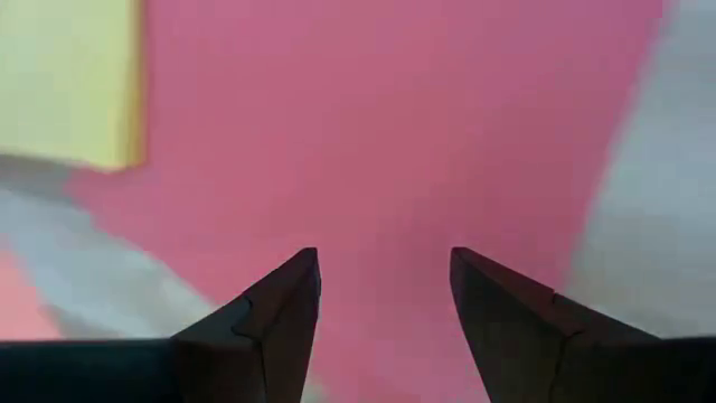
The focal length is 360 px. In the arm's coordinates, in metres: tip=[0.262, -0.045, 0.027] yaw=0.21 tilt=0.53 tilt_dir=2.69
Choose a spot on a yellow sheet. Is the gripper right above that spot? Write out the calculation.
Yellow sheet: at (71, 39)
Where the gripper would land: (420, 249)
Offset right in the picture ≈ -0.203 m
Offset up in the picture ≈ 0.110 m
Picture right, in the arm's axes = (cos(yaw), sin(yaw)) = (cos(0.21), sin(0.21)) = (0.978, 0.208)
Picture up, in the arm's axes = (-sin(yaw), cos(yaw)) = (-0.208, 0.978)
Move = offset right × picture right + offset up × picture up = -0.203 × (0.978, 0.208) + 0.110 × (-0.208, 0.978) = (-0.221, 0.065) m
Target = tip + move = (0.262, -0.045) + (-0.221, 0.065) = (0.041, 0.020) m
Length of the move = √((-0.221)² + 0.065²) = 0.230 m
Lined up (within 0.02 m)? 0.230 ≥ 0.02, so no
